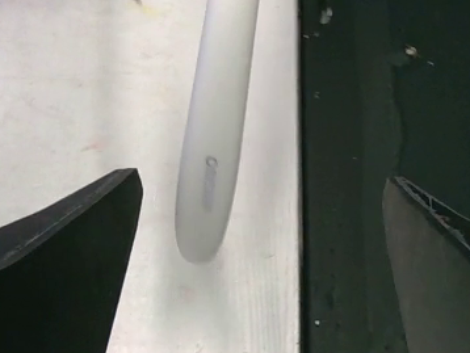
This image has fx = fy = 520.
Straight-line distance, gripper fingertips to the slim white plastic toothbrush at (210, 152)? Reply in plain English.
Distance from the claw tips to the slim white plastic toothbrush at (210, 152) is estimated at 1.1 inches.
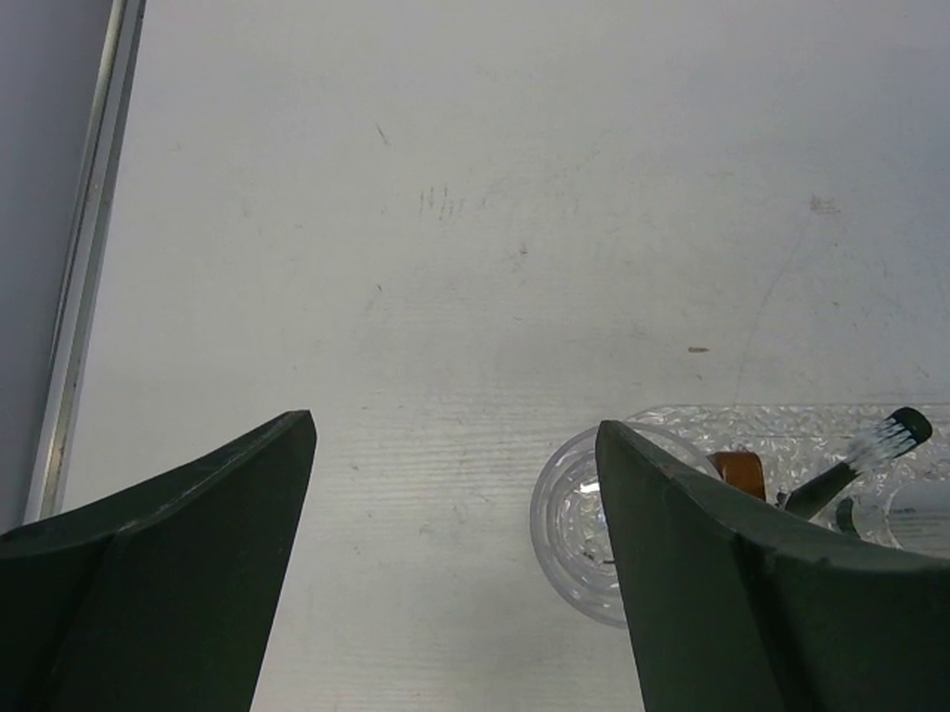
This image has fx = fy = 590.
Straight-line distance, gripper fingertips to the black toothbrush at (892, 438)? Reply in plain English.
Distance from the claw tips to the black toothbrush at (892, 438) is estimated at 4.5 inches.
